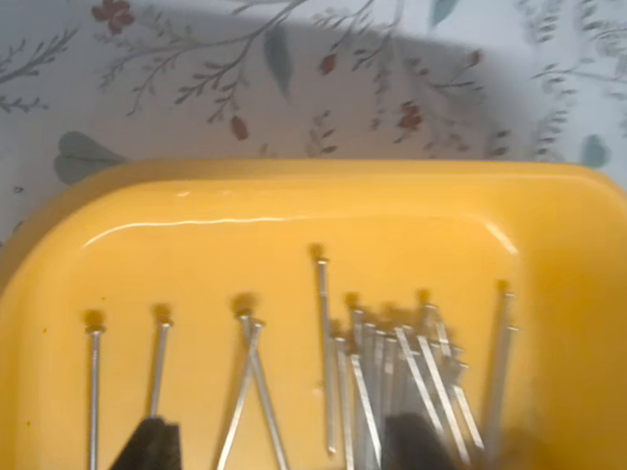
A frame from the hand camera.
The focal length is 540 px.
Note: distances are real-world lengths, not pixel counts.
Query: What distance separates the point at (65,85) from the point at (275,33)? Use a full sentence.
Result: The actual distance between the point at (65,85) and the point at (275,33) is close to 8.7cm.
Query: The point at (477,139) from the point at (355,270), distance? Use a full sentence.
Result: Going straight from the point at (477,139) to the point at (355,270) covers 9.2cm.
Query: Please tell me the depth of the point at (355,270) as seen from the camera. Use a full sentence.
Result: From the viewpoint of this photo, the point at (355,270) is 23.7cm away.
